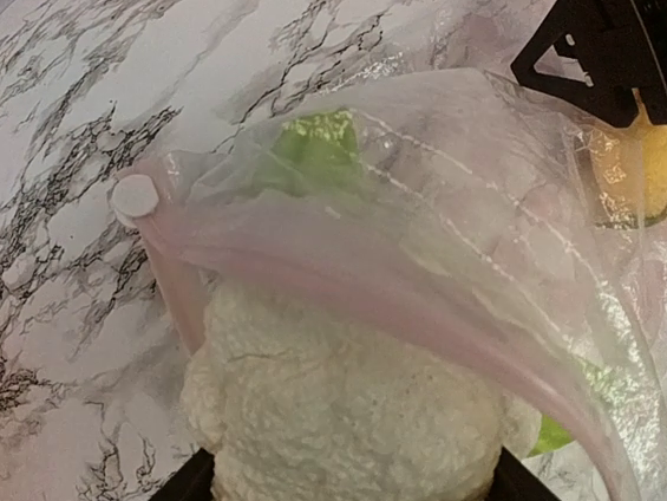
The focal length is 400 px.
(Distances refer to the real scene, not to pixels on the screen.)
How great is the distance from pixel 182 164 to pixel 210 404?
0.182 metres

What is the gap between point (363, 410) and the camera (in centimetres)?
7.0

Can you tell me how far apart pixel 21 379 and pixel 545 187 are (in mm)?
366

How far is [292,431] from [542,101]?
0.233 meters

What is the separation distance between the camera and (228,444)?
73 millimetres

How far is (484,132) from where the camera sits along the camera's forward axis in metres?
0.216

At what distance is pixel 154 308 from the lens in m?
0.214

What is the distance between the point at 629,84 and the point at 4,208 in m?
0.397

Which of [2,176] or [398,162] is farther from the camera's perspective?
[2,176]

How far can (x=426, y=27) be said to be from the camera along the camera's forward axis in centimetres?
23.6

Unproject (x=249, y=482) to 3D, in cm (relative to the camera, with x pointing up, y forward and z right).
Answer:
(-4.6, 6.9, -1.7)

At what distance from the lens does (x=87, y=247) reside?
0.737 ft

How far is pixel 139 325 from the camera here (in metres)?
0.213

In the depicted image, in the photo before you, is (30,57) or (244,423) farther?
(30,57)

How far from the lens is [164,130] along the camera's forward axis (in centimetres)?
23.5

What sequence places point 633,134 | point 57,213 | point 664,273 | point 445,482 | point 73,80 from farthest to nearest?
point 73,80 → point 57,213 → point 664,273 → point 633,134 → point 445,482

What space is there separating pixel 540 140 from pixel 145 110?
0.255 metres

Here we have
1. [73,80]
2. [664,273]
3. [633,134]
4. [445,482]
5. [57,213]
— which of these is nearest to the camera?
[445,482]

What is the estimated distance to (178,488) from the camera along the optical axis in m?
0.065

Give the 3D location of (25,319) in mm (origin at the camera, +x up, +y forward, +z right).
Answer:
(-48, 220, -216)

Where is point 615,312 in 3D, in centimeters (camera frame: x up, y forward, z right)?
(-3.6, 19.0, 16.4)

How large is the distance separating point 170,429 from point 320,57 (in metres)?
0.244

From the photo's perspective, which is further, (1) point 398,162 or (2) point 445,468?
(1) point 398,162
